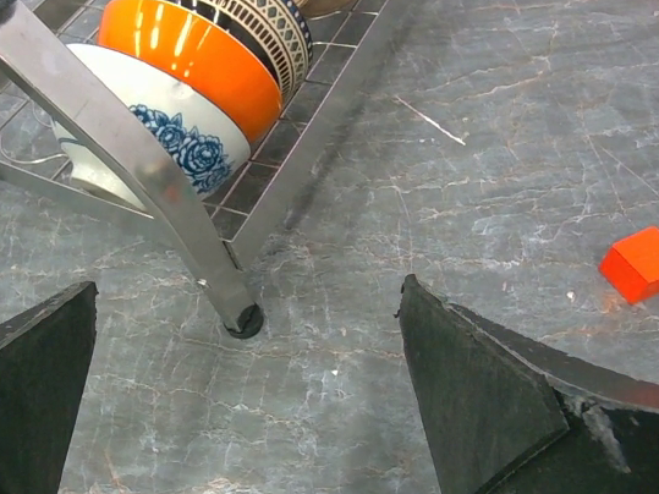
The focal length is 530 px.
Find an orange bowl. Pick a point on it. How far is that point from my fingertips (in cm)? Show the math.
Where the fingertips would meet: pixel (247, 292), depth ≈ 15.0 cm
Orange bowl: pixel (153, 29), depth ≈ 26.0 cm
Forward = object depth − fingertip depth = 26.0 − 15.0 = 11.0 cm
Right of the fingertips ≈ -4.8 cm
Down from the fingertips ≈ -11.7 cm
Total distance = √(forward² + right² + down²) = √(11.0² + (-4.8)² + (-11.7)²) = 16.8 cm
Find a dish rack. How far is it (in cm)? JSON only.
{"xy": [203, 237], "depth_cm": 23.8}
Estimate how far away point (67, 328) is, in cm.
12.4
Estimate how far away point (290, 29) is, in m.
0.30
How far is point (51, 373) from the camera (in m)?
0.12
